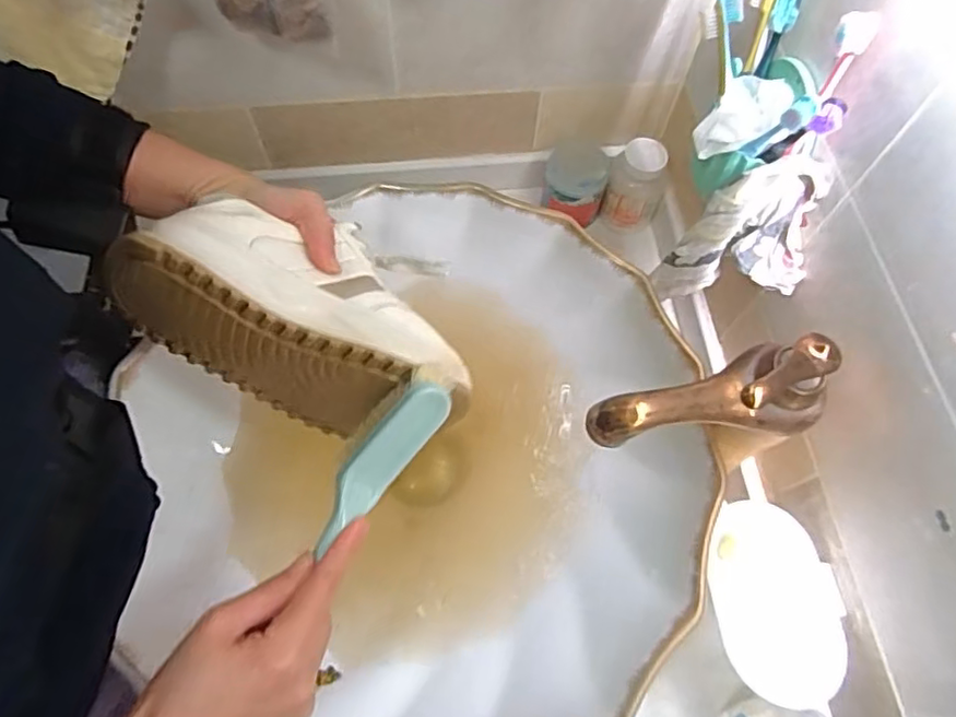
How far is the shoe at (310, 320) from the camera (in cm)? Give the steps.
Edge pixels: (128, 233), (464, 412)
Actual size across the line of sight ~ 27.4 cm
Apparent size = sqrt((464 - 128)**2 + (412 - 233)**2) = 381 px
Focal length ~ 640 px
Depth = focal length * actual size / apparent size = 640 * 27.4 / 381 = 46.0 cm
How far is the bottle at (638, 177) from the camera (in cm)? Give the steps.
Edge pixels: (646, 137), (625, 228)
Actual size across the line of sight ~ 10.6 cm
Apparent size = sqrt((646 - 625)**2 + (228 - 137)**2) = 93 px
Depth = focal length * actual size / apparent size = 640 * 10.6 / 93 = 72.9 cm
